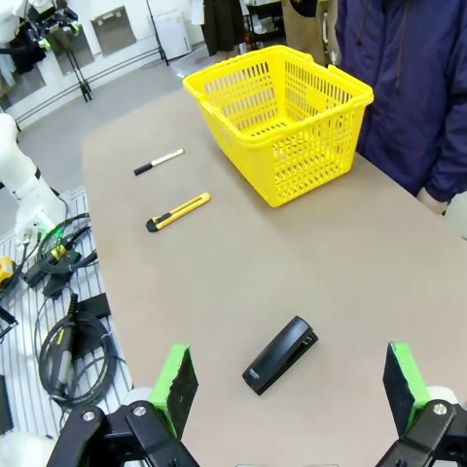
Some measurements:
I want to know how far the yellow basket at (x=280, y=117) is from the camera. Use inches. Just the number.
33.8
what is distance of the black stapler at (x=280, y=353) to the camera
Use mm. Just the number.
446
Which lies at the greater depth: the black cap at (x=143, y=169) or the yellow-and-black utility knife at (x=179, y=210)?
black cap
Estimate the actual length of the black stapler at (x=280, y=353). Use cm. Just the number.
11.4
